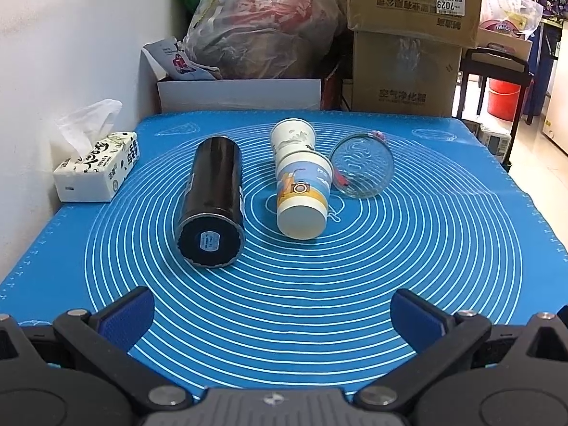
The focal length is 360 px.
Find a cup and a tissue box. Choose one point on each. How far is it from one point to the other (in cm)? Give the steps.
Cup: pixel (303, 174), depth ≈ 39.4 cm
Tissue box: pixel (95, 176), depth ≈ 44.1 cm
Offset in the image plane ≈ 27.4 cm
Depth offset = 44.1 - 39.4 = 4.7 cm
Total distance = √(offset in the image plane² + depth offset²) = √(27.4² + 4.7²) = 27.8 cm
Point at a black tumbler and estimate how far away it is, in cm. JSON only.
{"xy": [210, 228], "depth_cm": 33.8}
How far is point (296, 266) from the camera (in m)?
0.36
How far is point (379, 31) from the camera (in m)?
0.61
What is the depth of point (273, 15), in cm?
71.2
